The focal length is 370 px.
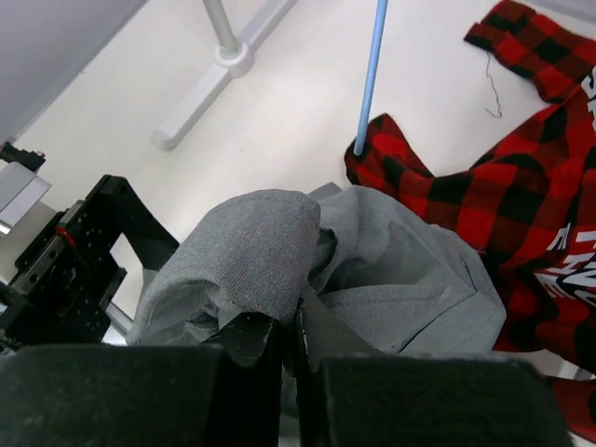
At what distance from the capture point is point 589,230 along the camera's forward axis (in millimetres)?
309

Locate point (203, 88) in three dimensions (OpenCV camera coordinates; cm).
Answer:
(-14.4, -21.2, 55.5)

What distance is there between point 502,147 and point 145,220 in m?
0.429

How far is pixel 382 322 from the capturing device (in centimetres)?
17.4

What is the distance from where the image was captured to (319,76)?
0.554 meters

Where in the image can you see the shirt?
(400, 270)

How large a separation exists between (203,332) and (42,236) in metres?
0.181

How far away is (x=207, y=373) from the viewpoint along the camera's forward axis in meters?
0.032

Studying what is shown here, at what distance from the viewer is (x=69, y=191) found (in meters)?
0.553

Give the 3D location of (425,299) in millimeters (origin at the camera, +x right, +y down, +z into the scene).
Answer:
(66, 38, 190)

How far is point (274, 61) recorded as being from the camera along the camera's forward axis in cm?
57.6

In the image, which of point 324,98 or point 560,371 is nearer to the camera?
point 560,371

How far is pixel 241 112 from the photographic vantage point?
0.554m

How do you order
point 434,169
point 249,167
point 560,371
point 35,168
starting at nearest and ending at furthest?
point 35,168 → point 560,371 → point 434,169 → point 249,167

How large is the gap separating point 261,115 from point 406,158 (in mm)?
223

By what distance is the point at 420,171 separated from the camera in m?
0.468

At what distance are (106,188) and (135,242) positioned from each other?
5.7 cm

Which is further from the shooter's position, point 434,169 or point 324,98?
point 324,98
